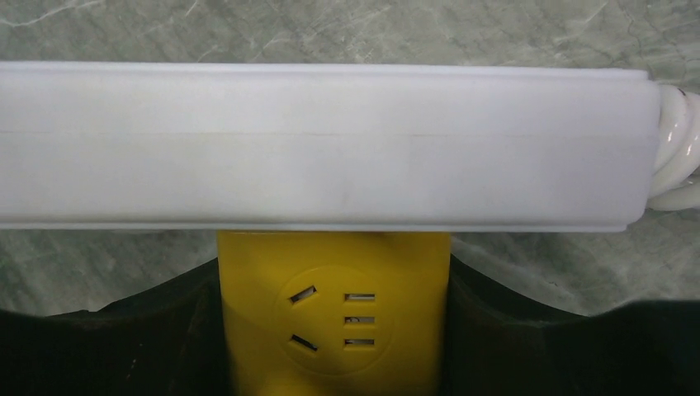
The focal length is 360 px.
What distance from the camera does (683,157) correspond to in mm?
89

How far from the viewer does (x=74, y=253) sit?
217mm

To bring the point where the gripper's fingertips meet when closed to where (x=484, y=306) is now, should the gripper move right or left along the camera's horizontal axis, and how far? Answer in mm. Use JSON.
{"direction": "right", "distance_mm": 32}

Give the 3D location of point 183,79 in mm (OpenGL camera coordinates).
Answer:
(-31, 21, -63)

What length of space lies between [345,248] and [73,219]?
54mm

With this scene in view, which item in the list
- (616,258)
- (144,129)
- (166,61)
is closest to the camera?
(144,129)

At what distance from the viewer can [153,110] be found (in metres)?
0.063

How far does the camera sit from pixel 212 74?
0.064 meters

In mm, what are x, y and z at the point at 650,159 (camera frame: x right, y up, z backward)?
(54, 7, -65)

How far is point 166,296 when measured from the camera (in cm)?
8.1

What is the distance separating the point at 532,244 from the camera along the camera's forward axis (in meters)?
0.158

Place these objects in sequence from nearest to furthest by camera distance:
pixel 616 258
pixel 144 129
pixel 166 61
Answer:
pixel 144 129 → pixel 616 258 → pixel 166 61

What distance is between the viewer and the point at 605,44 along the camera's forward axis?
0.147 m

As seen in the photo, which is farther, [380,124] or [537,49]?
[537,49]

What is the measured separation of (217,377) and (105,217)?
0.051m

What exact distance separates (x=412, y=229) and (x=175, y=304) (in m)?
0.052

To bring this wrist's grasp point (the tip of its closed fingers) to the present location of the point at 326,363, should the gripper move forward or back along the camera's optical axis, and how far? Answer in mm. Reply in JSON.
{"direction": "back", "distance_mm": 59}

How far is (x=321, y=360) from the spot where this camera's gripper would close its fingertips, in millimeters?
63

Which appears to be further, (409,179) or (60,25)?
(60,25)

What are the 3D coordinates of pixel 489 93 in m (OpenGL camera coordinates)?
(0.024, 0.018, -0.064)

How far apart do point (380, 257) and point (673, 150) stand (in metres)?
0.078

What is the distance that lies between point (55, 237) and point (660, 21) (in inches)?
13.10

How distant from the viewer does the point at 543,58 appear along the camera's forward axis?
0.502ft

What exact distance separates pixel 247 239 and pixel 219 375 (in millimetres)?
39

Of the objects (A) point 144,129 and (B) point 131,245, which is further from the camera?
(B) point 131,245

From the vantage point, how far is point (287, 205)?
0.066 m

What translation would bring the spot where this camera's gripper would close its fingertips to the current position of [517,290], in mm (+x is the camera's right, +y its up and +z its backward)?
(78, -24, -11)
